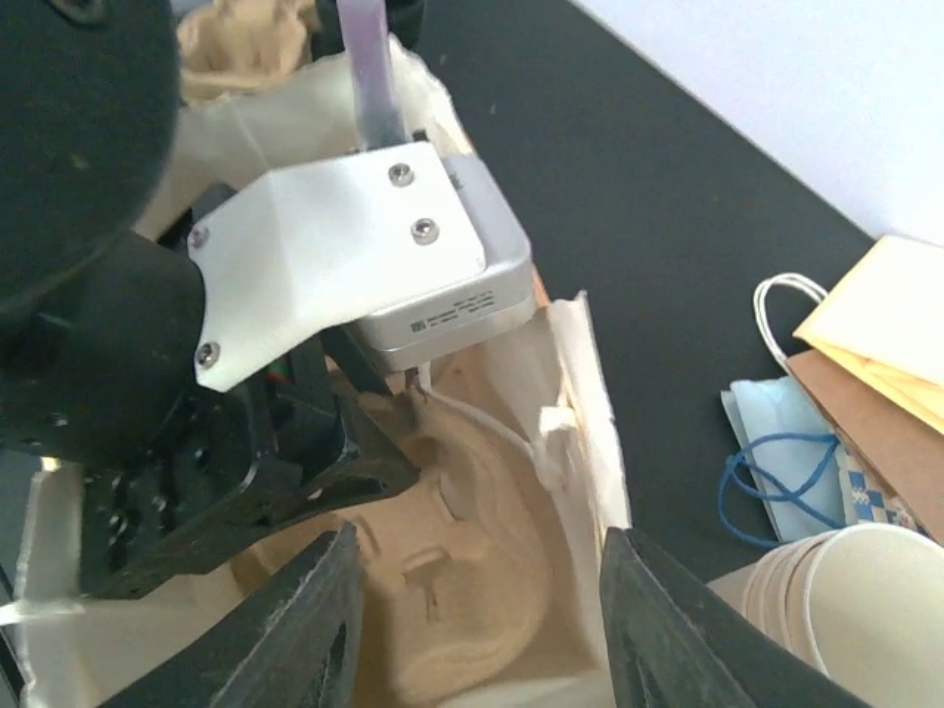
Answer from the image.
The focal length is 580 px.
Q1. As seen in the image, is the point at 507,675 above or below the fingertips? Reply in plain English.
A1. In the image, the point at 507,675 is below the fingertips.

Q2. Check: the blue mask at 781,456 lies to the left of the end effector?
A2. Nope

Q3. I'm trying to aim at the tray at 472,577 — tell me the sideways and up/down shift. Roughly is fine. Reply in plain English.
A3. Go 0 centimeters left and 11 centimeters down.

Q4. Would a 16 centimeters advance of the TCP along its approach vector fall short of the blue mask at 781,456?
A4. Yep

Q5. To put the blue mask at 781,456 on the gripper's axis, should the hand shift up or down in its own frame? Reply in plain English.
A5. Go down.

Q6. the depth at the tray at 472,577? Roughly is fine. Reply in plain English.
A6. Roughly 23 centimeters.

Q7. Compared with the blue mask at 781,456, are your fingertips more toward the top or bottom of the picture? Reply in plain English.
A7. The fingertips are nearer the bottom of the picture than the blue mask at 781,456.

